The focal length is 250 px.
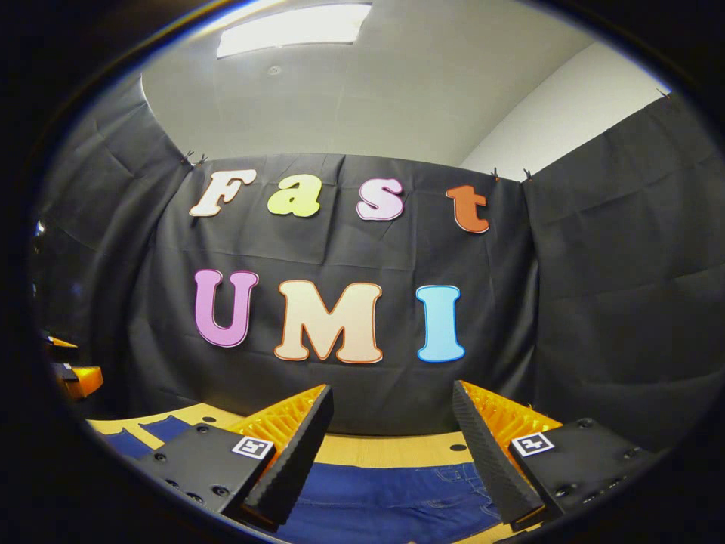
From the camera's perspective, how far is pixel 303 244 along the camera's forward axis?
2.743ft

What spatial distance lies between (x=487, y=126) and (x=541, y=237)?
5.251 ft

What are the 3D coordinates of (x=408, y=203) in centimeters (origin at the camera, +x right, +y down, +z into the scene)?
(17.7, -30.7, 90.3)

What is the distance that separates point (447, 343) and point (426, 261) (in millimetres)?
335

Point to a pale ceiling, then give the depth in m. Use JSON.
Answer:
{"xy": [364, 98], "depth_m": 1.531}

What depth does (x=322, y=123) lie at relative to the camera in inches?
72.44

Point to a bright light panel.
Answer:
(297,27)

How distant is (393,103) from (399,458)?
8.225ft

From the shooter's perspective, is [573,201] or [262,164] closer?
[573,201]

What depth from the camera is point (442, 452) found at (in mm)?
527

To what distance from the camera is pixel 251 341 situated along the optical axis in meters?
0.738

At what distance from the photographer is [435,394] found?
0.709 m

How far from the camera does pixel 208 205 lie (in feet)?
2.761

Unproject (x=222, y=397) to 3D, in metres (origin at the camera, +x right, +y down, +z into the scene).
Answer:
(-0.556, 0.525, 0.684)

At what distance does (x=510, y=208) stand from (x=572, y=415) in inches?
43.01

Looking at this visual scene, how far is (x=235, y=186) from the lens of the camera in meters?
0.866

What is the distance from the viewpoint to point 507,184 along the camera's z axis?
0.989 m

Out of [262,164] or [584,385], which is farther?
[262,164]
